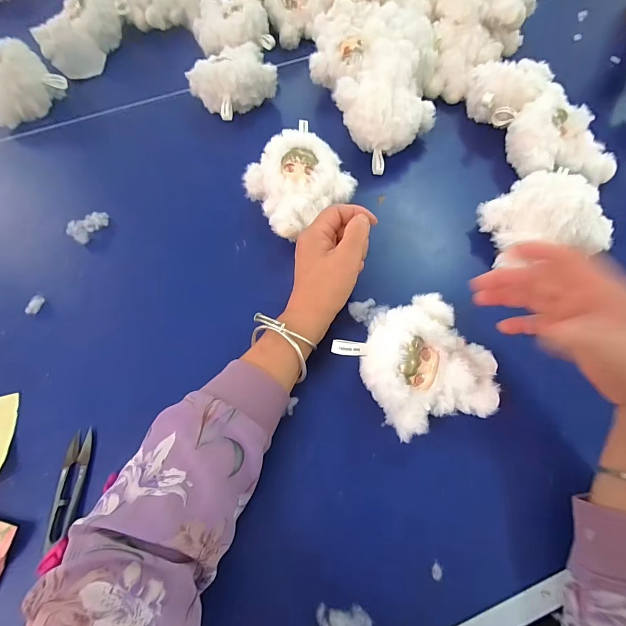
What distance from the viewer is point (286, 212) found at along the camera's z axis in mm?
396

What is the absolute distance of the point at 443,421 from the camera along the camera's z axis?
1.063ft

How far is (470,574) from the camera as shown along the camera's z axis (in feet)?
0.876

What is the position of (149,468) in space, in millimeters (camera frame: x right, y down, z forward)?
(-121, 117, 256)

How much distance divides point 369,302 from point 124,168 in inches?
15.01

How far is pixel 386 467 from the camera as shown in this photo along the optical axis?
0.312 meters

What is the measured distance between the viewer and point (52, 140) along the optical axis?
0.534 m

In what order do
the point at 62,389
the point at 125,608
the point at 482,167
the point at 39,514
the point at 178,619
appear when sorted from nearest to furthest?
the point at 125,608
the point at 178,619
the point at 39,514
the point at 62,389
the point at 482,167

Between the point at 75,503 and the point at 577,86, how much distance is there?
89.2 cm

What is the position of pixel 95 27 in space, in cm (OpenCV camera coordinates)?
(-34.3, -45.1, 58.0)

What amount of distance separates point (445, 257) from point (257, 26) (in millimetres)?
467

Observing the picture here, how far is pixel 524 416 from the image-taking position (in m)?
0.322

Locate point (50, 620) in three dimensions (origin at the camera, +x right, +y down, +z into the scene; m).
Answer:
(-0.144, 0.171, 0.189)

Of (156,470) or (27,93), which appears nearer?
(156,470)

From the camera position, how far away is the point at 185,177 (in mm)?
518

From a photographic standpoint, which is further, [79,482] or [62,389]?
[62,389]

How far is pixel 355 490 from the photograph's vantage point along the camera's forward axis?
12.09 inches

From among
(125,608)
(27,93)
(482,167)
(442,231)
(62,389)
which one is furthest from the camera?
(27,93)

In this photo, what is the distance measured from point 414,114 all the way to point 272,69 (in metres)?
0.225

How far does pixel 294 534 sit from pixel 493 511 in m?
0.174

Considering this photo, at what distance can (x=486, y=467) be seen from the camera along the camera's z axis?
30.2cm

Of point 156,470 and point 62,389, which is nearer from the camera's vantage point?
point 156,470

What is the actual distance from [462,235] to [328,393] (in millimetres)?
257
